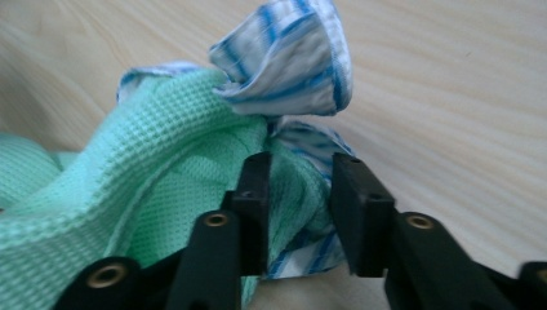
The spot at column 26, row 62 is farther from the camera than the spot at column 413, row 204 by 3 inches.
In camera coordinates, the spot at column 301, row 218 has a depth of 4 inches.
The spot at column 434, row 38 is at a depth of 6 inches.
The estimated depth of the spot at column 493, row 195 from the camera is 5 inches.
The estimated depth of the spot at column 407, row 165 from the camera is 5 inches.
